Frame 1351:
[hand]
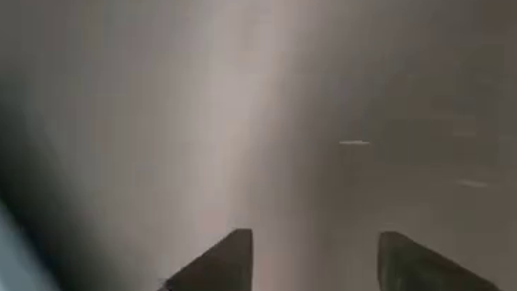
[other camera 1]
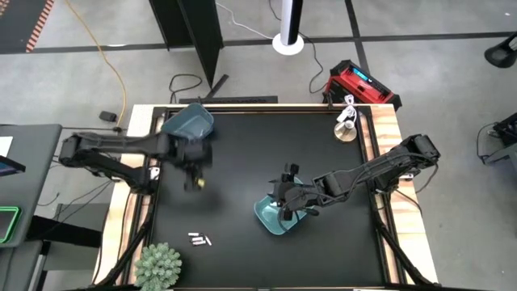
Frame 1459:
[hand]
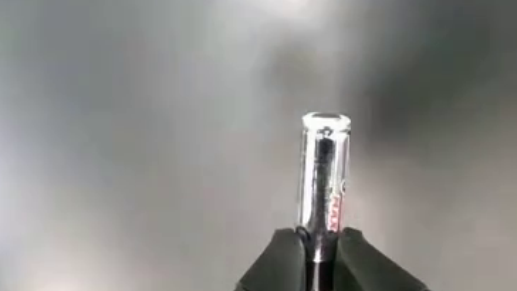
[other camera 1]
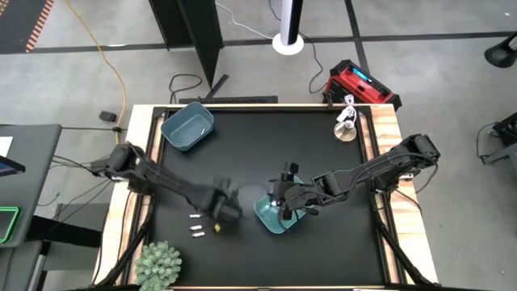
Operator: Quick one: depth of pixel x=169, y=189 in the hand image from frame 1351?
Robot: 25.8 centimeters
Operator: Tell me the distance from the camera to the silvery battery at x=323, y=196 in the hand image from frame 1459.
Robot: 9.9 centimeters
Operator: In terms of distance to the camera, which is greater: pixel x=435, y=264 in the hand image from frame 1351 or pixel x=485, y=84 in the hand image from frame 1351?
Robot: Pixel x=485, y=84 in the hand image from frame 1351
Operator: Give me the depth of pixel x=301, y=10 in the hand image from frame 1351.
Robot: 24.6 centimeters
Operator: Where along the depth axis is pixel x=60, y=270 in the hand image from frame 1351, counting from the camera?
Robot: 26.7 centimeters
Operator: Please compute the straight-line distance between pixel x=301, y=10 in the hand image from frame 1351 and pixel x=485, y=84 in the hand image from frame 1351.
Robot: 10.3 centimeters
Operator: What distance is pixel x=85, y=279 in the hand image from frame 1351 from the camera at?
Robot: 26.5 centimeters
